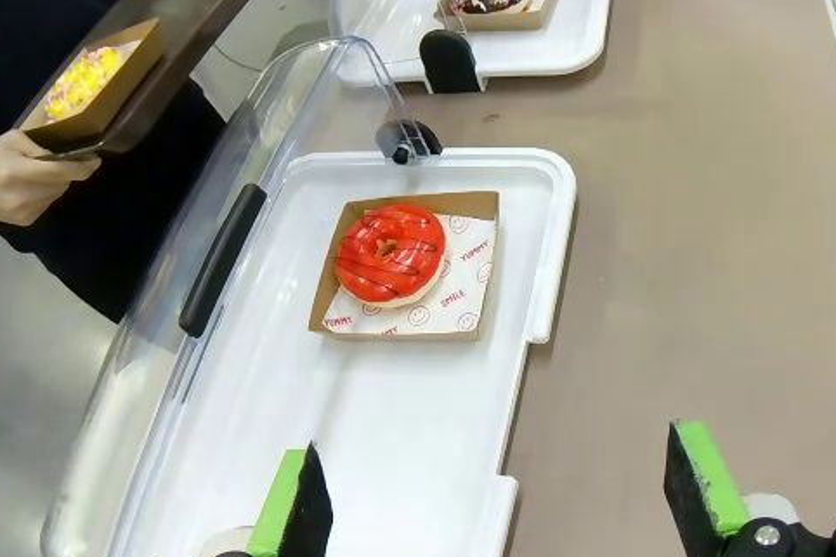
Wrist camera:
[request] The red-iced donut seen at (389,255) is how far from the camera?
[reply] Measured from the camera, the red-iced donut seen at (389,255) is 499 mm away.
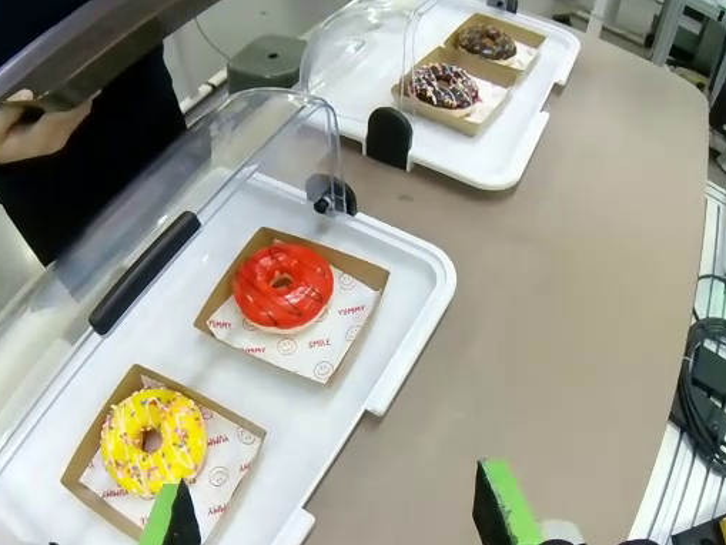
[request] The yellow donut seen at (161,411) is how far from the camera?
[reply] Measured from the camera, the yellow donut seen at (161,411) is 416 mm away.
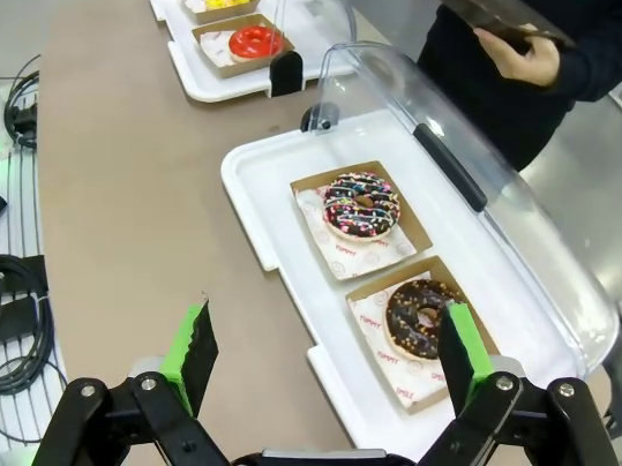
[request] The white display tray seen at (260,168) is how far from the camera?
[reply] Measured from the camera, the white display tray seen at (260,168) is 543 mm away.
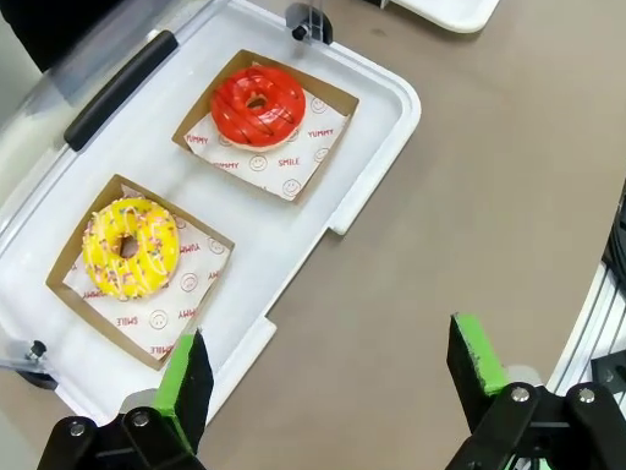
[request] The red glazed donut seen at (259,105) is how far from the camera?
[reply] Measured from the camera, the red glazed donut seen at (259,105) is 450 mm away.
